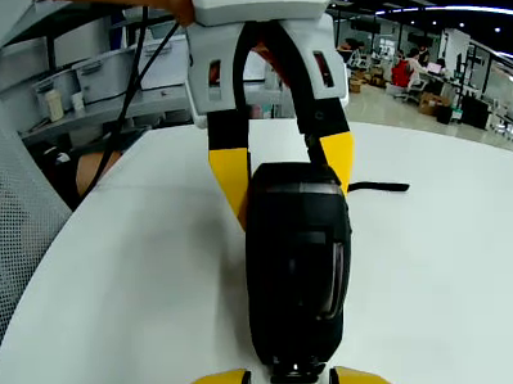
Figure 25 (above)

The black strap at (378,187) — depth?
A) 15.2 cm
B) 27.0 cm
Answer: B
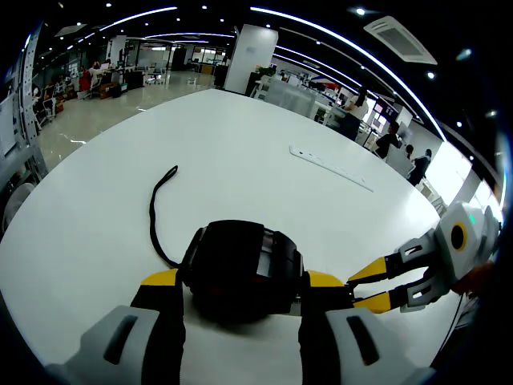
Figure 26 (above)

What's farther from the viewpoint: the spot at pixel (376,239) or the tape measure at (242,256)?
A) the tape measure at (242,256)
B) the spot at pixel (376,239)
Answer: B
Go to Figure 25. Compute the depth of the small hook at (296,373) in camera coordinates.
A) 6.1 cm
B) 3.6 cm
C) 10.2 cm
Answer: C
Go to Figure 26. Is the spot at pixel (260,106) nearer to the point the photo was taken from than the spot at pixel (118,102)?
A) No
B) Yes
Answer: B
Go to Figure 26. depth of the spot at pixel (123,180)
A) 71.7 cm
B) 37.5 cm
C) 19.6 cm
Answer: C
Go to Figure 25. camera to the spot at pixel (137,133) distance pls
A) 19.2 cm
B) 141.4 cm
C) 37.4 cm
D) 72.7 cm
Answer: B
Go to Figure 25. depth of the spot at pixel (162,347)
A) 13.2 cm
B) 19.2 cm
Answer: A
